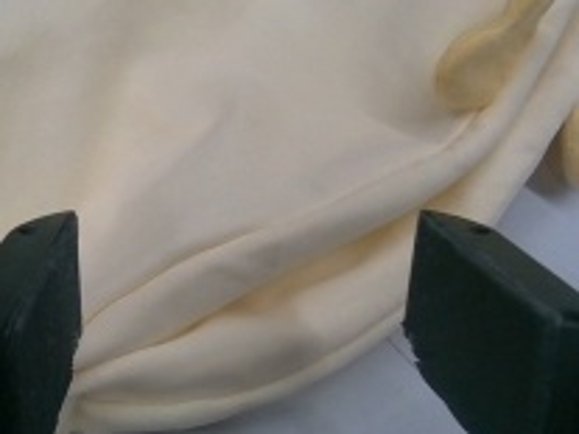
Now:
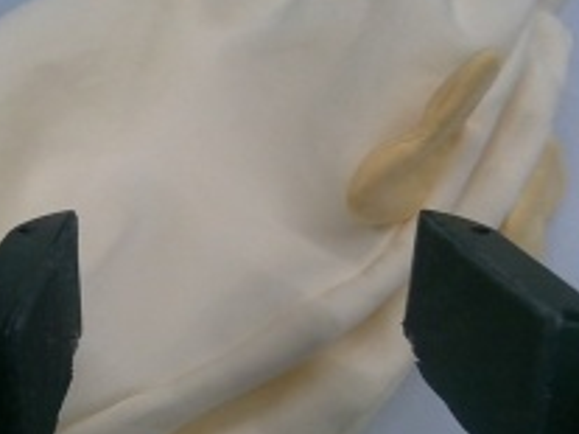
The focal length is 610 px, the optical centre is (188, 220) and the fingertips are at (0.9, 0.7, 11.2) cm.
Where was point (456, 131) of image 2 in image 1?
[530, 28]
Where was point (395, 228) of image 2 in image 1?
[472, 114]
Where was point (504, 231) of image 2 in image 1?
[568, 126]
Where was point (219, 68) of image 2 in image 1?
out of view
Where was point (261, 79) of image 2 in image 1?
out of view
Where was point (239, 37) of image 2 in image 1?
out of view
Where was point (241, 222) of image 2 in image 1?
[325, 113]
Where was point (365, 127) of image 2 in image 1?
[446, 24]
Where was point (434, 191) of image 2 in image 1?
[507, 86]
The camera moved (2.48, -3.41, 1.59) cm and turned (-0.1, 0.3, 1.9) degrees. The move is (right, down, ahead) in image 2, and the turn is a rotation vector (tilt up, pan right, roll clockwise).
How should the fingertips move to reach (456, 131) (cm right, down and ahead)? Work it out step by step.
Same point in image 1: (530, 28)
Lens distortion: small
Corrected for the turn = (530, 28) rotated by (0.1, -0.3, -1.9) degrees = (519, 16)
Shift in y = 16 - 131 = -115 px
Pixels from centre = 16 - 220 = -204 px
Depth = (focal length · move down - pixels from centre · move ahead) / shift = (610 · (-3.41) - (-204) · 1.59) / (-115) = (-2080.1 - (-324.36)) / (-115) = -1755.74 / (-115) = 15.3 cm
Right of the camera = (x - centre x) · depth / focal length = (456 - 188) · 15.3 / 610 = 6.7 cm
Down from the camera = (y - centre y) · depth / focal length = (131 - 220) · 15.3 / 610 = -2.2 cm
Offset = (right, down, depth) - fingertips = (6.7, -2.2, 15.3) - (0.9, 0.7, 11.2) = (5.8, -2.9, 4.1) cm
Between the fingers? no
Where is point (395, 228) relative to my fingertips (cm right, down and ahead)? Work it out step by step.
Same point in image 1: (472, 114)
Lens distortion: small
Corrected for the turn = (472, 114) rotated by (0.1, -0.3, -1.9) degrees = (465, 104)
Shift in y = 104 - 228 = -124 px
Pixels from centre = 104 - 220 = -116 px
Depth = (focal length · move down - pixels from centre · move ahead) / shift = (610 · (-3.41) - (-116) · 1.59) / (-124) = (-2080.1 - (-184.44)) / (-124) = -1895.66 / (-124) = 15.3 cm
Right of the camera = (x - centre x) · depth / focal length = (395 - 188) · 15.3 / 610 = 5.2 cm
Down from the camera = (y - centre y) · depth / focal length = (228 - 220) · 15.3 / 610 = 0.2 cm
Offset = (right, down, depth) - fingertips = (5.2, 0.2, 15.3) - (0.9, 0.7, 11.2) = (4.3, -0.5, 4.1) cm
Between the fingers? no
